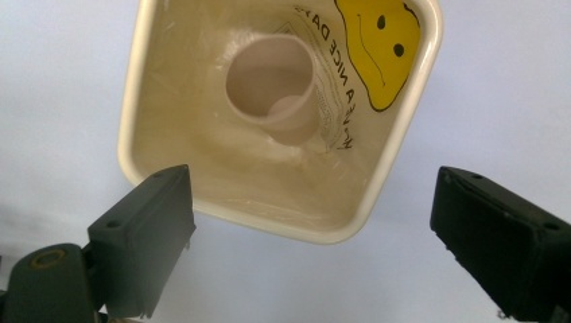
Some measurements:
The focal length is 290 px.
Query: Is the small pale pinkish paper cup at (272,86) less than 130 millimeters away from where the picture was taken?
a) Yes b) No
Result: b
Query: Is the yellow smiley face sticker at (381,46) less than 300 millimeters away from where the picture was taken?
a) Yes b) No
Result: a
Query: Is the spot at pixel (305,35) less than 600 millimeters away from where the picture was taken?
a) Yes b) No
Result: a
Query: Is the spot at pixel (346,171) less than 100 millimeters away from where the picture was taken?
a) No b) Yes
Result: a
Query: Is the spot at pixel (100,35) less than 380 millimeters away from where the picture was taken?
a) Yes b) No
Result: a
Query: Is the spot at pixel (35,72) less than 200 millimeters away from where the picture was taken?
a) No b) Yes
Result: a
